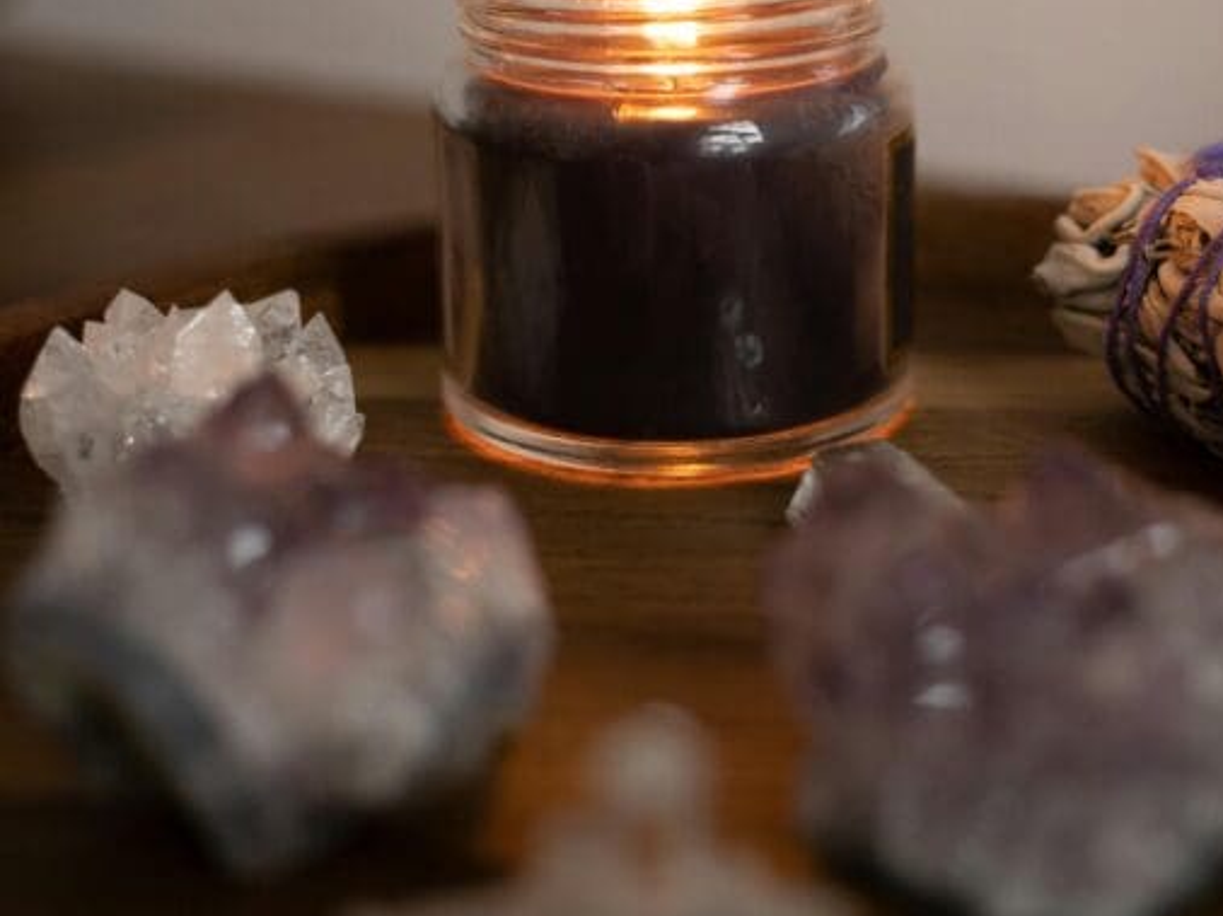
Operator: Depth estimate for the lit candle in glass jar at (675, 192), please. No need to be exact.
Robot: I'd say 44 centimeters.
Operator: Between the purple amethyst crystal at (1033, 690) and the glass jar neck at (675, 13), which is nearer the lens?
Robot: Closer: the purple amethyst crystal
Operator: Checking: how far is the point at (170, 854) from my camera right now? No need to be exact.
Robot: Estimated at 36 centimeters.
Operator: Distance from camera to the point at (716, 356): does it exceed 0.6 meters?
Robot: No.
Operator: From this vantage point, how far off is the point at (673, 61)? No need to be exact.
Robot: Its depth is about 45 centimeters.
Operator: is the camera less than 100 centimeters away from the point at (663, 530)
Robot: Yes.
